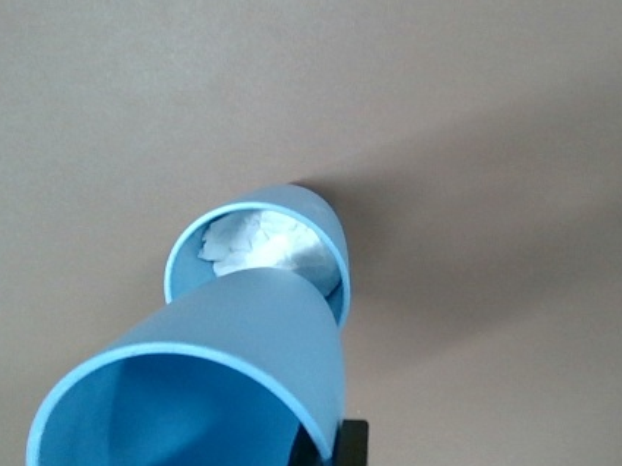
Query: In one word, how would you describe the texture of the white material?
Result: Crumpled
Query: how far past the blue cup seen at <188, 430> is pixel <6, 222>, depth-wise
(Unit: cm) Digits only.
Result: 16.0
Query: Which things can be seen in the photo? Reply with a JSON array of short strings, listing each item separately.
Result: ["blue cup", "blue cup", "crumpled white material", "black gripper fingers"]
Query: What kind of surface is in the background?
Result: A plain, greyish-brown surface
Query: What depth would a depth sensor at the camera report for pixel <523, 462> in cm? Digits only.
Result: 36.7
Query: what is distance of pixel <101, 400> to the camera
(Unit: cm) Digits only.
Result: 17.4
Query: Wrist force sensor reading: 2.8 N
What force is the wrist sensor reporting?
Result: 2.8 N
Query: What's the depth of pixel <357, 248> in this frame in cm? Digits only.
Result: 34.1
